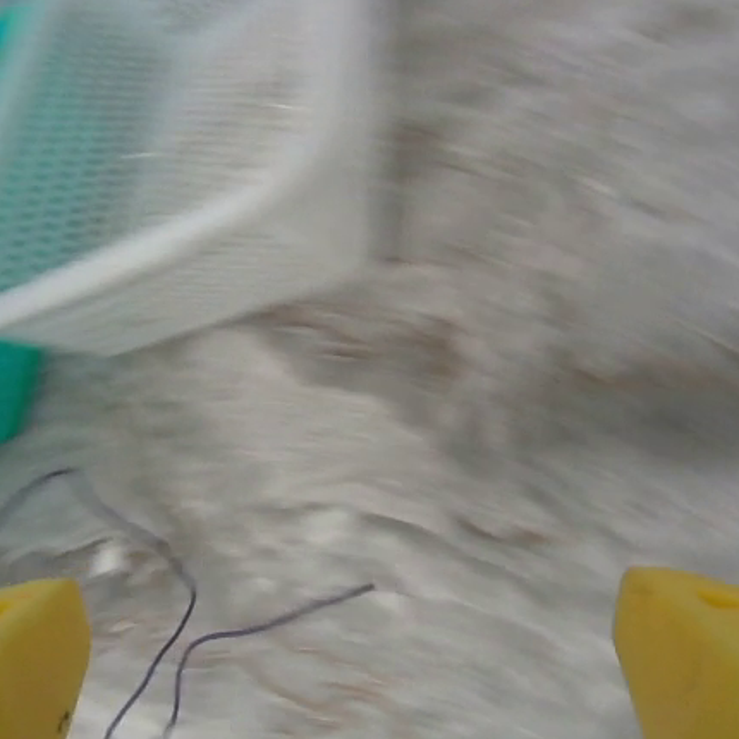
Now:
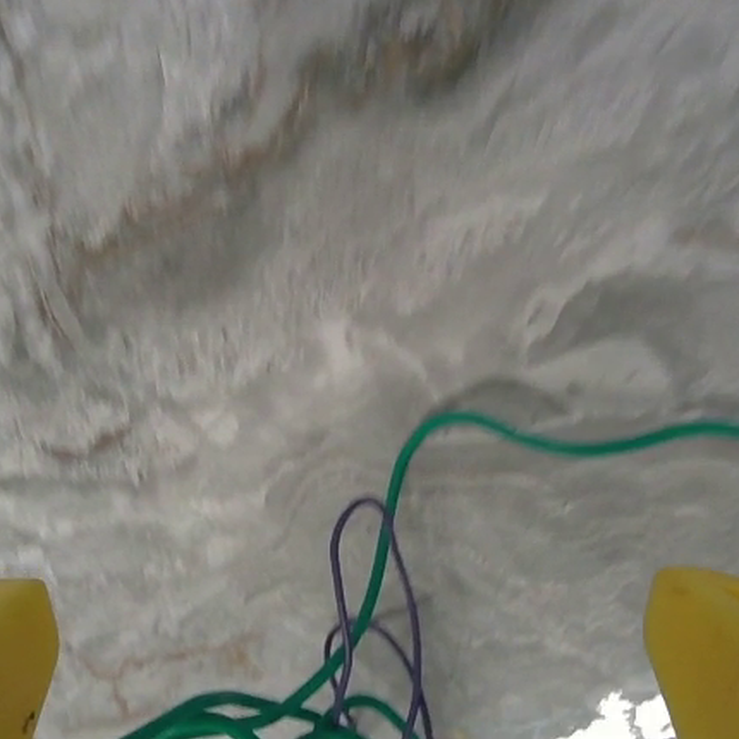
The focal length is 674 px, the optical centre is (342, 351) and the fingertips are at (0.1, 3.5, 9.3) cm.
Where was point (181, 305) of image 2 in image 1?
[667, 456]
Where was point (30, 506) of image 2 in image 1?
[414, 557]
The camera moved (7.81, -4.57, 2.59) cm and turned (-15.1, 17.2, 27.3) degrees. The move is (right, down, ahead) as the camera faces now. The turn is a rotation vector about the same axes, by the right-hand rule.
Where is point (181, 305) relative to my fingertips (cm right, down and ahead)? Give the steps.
Match in image 1: (667, 456)
Lens distortion: small
Without the rotation = (667, 456) rotated by (15.1, -17.2, -27.3) degrees = (423, 177)
Disparity in x = 423 − 181 = 242 px
Pixels from centre = 423 − 342 = 81 px
Depth = (focal length × move right − pixels from centre × move ahead) / disparity = (674 × 7.81 − 81 × 2.59) / 242 = (5263.94 − 209.79) / 242 = 5054.15 / 242 = 20.9 cm
Right of the camera = (x − centre x) × depth / focal length = (181 − 342) × 20.9 / 674 = -5.0 cm
Down from the camera = (y − centre y) × depth / focal length = (305 − 351) × 20.9 / 674 = -1.4 cm
Offset = (right, down, depth) − fingertips = (-5.0, -1.4, 20.9) − (0.1, 3.5, 9.3) = (-5.1, -4.9, 11.6) cm
Is that point where the fingertips would close? no
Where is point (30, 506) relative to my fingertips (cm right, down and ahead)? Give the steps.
Match in image 1: (414, 557)
Lens distortion: small
Without the rotation = (414, 557) rotated by (15.1, -17.2, -27.3) degrees = (260, 372)
Disparity in x = 260 − 30 = 230 px
Pixels from centre = 260 − 342 = -82 px
Depth = (focal length × move right − pixels from centre × move ahead) / disparity = (674 × 7.81 − (-82) × 2.59) / 230 = (5263.94 − (-212.38)) / 230 = 5476.32 / 230 = 23.8 cm
Right of the camera = (x − centre x) × depth / focal length = (30 − 342) × 23.8 / 674 = -11.0 cm
Down from the camera = (y − centre y) × depth / focal length = (506 − 351) × 23.8 / 674 = 5.5 cm
Offset = (right, down, depth) − fingertips = (-11.0, 5.5, 23.8) − (0.1, 3.5, 9.3) = (-11.1, 2.0, 14.5) cm
Is that point where the fingertips would close? no
